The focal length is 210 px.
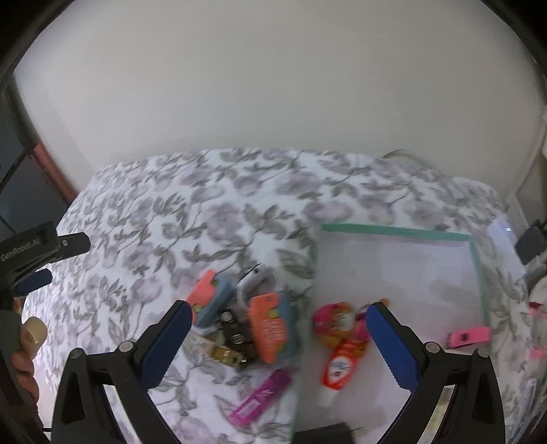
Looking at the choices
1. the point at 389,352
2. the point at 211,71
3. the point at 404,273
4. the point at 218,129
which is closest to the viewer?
the point at 389,352

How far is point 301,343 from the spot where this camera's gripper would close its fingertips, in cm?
10.9

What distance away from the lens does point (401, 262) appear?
233 mm

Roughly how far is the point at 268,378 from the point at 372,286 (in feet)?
0.511

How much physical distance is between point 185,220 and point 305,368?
0.934 ft

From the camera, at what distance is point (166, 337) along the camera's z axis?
0.077 meters

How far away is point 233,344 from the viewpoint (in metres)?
0.187

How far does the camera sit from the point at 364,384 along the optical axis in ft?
0.545

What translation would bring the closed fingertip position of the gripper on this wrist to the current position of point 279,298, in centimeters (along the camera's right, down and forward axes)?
(0.1, 2.0, 7.2)

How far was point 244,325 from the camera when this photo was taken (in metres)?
0.205

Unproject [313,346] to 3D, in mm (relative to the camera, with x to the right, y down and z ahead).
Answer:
(37, 110, 196)

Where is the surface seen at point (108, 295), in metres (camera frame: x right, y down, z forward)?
(-0.289, 0.095, 0.265)

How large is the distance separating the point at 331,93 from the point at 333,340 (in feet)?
1.267

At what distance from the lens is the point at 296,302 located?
0.762 feet

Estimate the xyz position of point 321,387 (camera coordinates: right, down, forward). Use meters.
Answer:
(0.043, 0.142, 0.163)

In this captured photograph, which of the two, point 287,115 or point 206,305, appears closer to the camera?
point 206,305

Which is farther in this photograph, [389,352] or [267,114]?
[267,114]

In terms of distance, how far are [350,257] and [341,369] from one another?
0.440 feet

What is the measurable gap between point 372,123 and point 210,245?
363 mm

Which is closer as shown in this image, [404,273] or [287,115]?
[404,273]

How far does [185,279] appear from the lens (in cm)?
26.8

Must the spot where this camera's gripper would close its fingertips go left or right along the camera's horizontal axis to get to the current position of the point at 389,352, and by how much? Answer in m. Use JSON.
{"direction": "right", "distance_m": 0.050}

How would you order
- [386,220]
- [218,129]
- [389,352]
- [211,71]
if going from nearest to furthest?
[389,352] → [386,220] → [211,71] → [218,129]

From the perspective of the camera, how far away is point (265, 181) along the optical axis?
349 millimetres

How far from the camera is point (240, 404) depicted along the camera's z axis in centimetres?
17.2

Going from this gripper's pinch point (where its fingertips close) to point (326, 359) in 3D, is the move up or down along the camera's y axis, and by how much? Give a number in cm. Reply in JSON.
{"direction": "down", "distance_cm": 8.6}

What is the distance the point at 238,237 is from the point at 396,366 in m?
0.256
